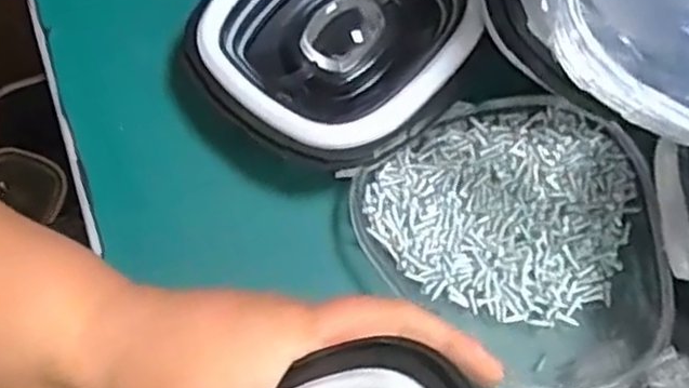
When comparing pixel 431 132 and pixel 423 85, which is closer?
pixel 423 85

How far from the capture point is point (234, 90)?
0.356 meters

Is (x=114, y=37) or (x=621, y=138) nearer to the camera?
(x=621, y=138)

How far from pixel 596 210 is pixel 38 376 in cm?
26.5

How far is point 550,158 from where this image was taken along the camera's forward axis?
0.388 metres

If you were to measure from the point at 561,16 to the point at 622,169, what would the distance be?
0.405 ft

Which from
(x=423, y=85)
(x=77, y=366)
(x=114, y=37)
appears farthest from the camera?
(x=114, y=37)

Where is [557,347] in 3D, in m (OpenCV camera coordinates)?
(0.096, 0.071, 0.364)

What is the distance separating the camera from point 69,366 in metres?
0.276

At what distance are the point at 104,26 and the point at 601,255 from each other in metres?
0.670

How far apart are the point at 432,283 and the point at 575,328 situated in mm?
68

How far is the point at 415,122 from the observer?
1.158 ft

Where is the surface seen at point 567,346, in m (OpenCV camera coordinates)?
(0.101, 0.070, 0.364)

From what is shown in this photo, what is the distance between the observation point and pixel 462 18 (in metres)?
0.359

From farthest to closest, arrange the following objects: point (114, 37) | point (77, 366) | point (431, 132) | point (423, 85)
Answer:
point (114, 37) → point (431, 132) → point (423, 85) → point (77, 366)

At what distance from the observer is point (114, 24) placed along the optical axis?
863mm

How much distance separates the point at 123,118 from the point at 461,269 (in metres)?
0.710

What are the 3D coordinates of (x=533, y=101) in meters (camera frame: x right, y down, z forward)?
(0.093, -0.046, 0.403)

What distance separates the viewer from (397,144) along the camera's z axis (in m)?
0.352

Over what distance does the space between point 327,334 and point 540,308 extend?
126 mm

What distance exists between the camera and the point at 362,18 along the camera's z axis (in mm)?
381

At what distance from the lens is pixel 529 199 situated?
38.1cm

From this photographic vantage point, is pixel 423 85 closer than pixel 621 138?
Yes
